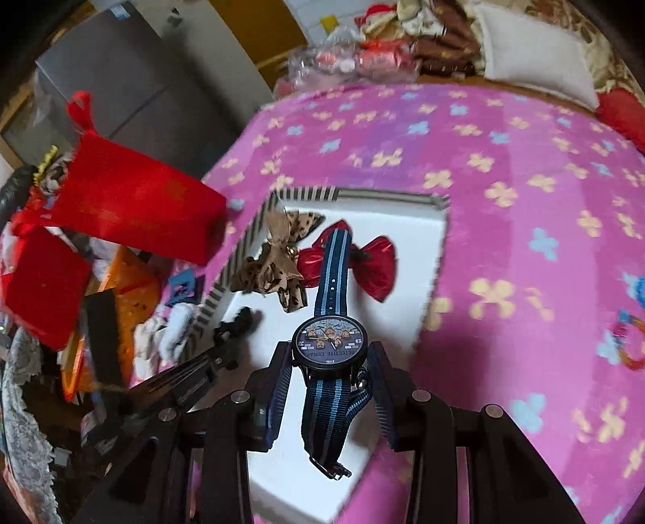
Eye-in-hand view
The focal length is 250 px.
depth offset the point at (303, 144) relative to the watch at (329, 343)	31 cm.
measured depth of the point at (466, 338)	18 cm.
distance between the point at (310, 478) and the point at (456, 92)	68 cm.
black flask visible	No.
